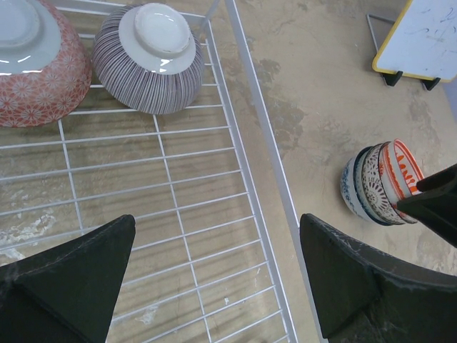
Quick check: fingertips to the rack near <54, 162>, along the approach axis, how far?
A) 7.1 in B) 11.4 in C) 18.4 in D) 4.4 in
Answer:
D) 4.4 in
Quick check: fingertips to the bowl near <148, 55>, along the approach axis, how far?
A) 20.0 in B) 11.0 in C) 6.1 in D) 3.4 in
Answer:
C) 6.1 in
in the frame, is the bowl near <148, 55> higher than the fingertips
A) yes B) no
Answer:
A) yes
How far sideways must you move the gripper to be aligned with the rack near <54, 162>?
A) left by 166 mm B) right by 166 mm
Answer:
A) left by 166 mm
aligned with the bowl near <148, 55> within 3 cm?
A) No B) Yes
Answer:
A) No
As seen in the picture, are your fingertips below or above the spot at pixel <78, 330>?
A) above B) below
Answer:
A) above
